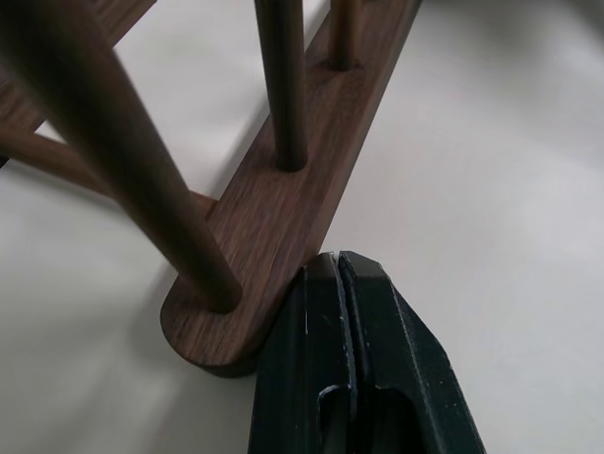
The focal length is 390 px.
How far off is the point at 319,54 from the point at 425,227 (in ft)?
0.201

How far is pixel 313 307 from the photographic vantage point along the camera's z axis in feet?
0.227

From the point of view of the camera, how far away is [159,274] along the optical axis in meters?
0.102

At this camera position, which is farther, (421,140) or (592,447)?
(421,140)

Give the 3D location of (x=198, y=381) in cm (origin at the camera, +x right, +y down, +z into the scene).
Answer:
(-2.4, 3.6, 9.0)

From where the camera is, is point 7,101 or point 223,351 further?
point 7,101

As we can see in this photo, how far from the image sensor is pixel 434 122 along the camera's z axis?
0.127 metres

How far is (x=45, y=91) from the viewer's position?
0.042 metres

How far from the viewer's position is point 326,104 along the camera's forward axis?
11.0 cm

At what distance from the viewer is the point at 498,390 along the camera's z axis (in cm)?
9.1

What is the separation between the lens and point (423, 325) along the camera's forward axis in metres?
0.069

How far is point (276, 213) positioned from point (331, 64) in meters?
0.054

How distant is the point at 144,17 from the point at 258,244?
116mm

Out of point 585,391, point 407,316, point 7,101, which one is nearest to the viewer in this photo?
point 407,316

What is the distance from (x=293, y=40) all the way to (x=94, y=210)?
0.077m

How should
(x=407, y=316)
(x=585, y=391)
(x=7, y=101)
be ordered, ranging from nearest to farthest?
(x=407, y=316) → (x=585, y=391) → (x=7, y=101)

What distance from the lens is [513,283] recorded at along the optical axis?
0.339 ft

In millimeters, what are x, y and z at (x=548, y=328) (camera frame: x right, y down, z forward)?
(62, 26, 98)

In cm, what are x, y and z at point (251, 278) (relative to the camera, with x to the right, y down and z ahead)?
(-1.1, 1.1, 8.4)

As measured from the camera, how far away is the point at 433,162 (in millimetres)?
120

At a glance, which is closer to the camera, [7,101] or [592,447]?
[592,447]

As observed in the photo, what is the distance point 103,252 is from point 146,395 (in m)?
0.040
